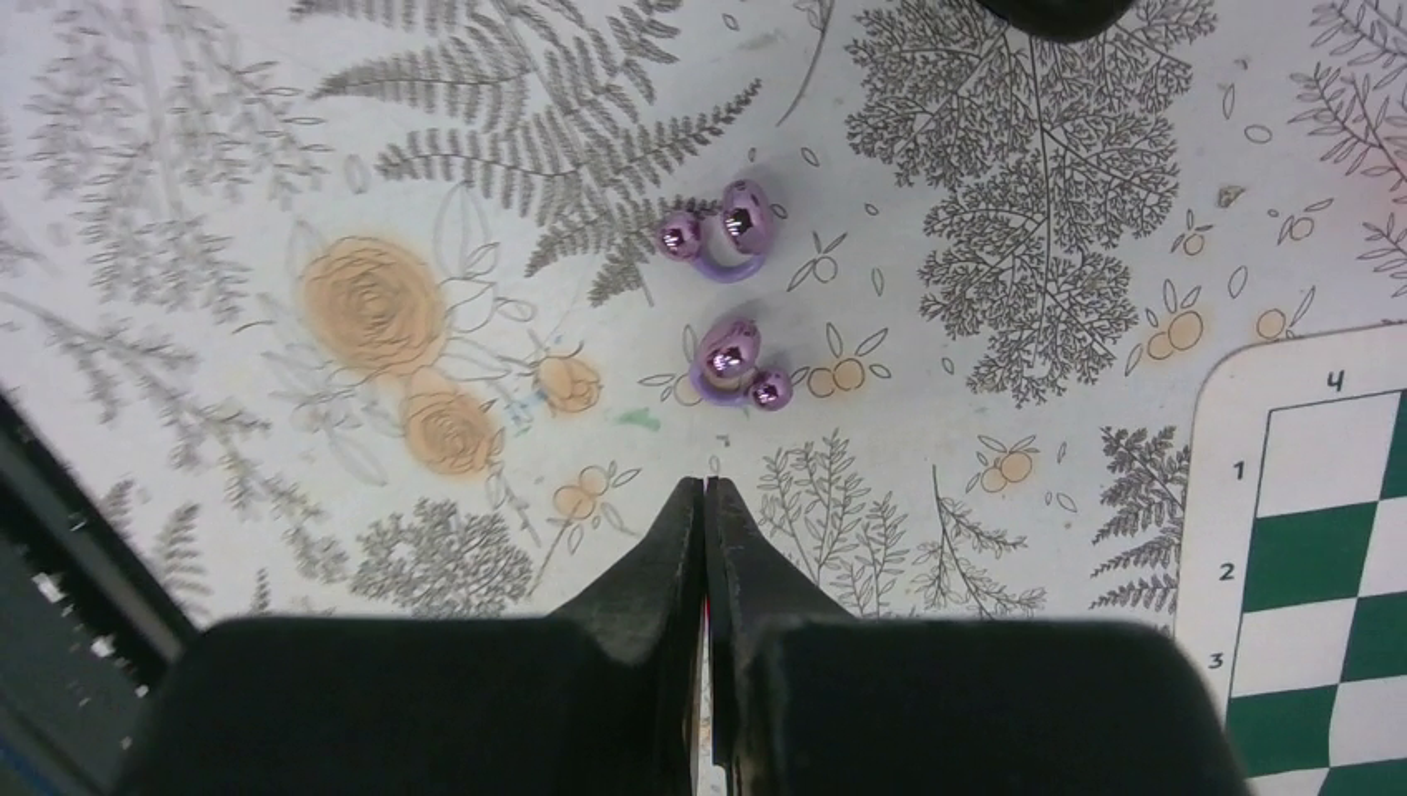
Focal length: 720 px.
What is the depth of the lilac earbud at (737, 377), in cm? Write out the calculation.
Real size ≈ 2.5 cm
Endpoints: (710, 333), (756, 407)
Size in the image = √((756 - 710)² + (407 - 333)²) = 87 px
Depth = focal length × real size / size in the image = 720 × 2.5 / 87 = 20.7 cm
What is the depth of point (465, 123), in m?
0.181
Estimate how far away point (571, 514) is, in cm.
22.4
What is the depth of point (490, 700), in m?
0.032
